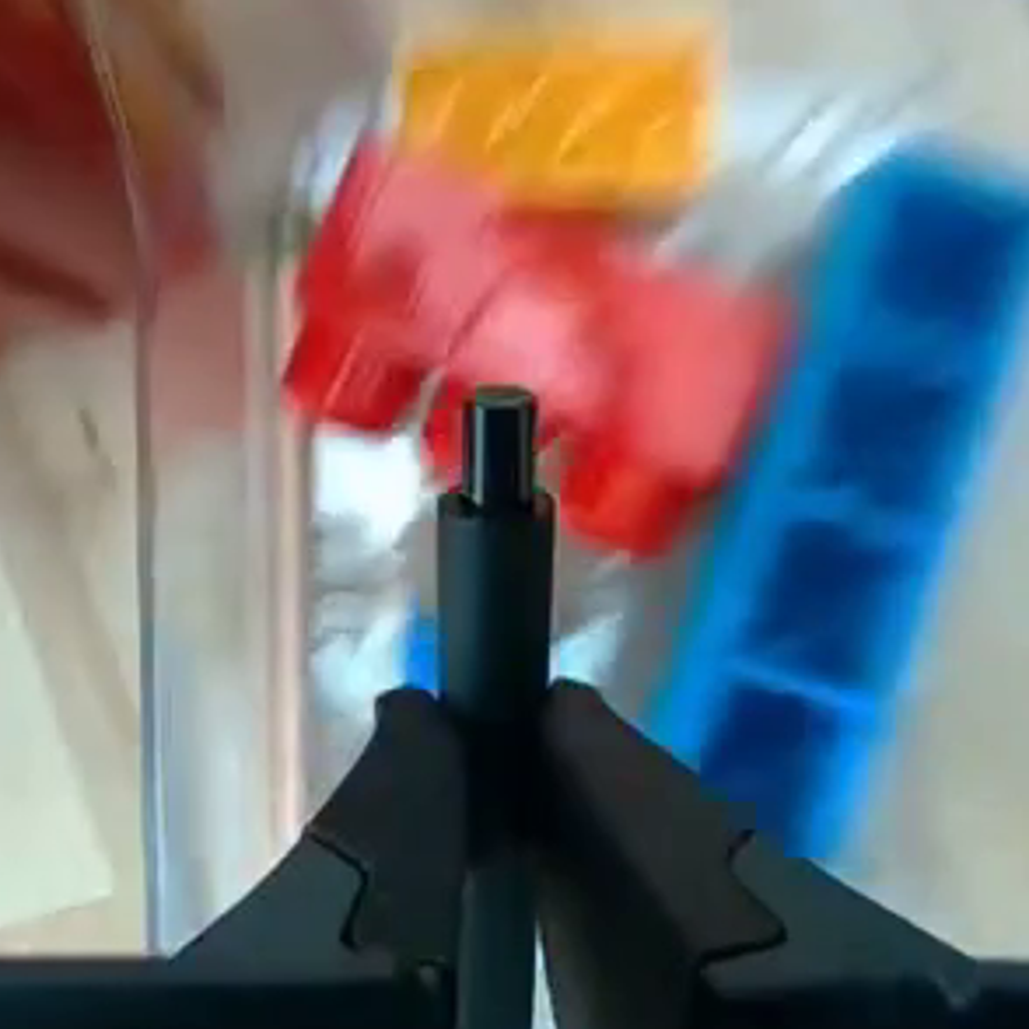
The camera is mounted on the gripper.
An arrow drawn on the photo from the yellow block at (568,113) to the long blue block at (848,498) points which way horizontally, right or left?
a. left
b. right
b.
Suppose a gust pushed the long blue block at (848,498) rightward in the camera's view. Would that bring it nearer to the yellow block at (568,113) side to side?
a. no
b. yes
a.
